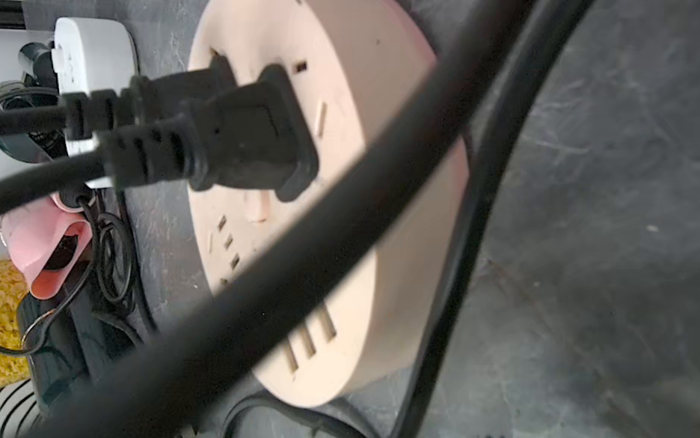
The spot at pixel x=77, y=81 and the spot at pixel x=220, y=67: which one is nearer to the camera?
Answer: The spot at pixel x=220, y=67.
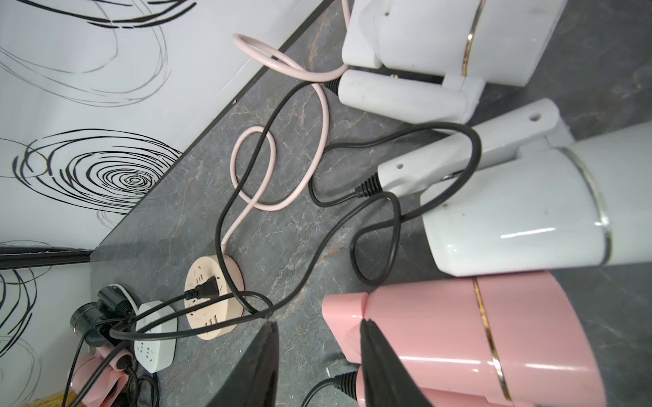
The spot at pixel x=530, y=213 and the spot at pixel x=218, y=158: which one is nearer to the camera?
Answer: The spot at pixel x=530, y=213.
